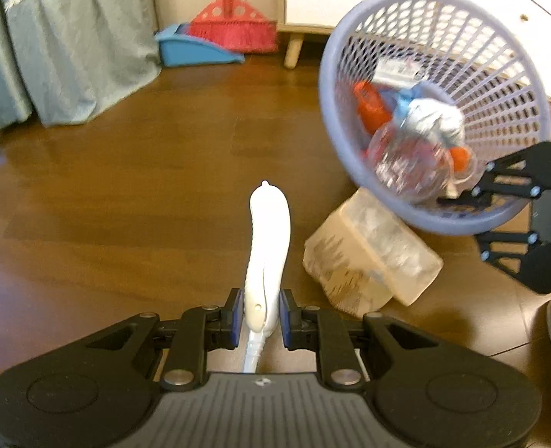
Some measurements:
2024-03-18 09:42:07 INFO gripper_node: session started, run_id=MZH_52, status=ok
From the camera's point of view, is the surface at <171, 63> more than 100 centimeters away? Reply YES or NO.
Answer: NO
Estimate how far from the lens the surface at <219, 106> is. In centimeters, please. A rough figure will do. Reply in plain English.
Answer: The depth is 52 centimeters.
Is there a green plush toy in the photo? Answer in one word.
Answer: No
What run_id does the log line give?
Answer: MZH_52
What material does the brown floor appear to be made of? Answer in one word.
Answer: Wood
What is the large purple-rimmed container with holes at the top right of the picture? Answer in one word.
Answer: Basket
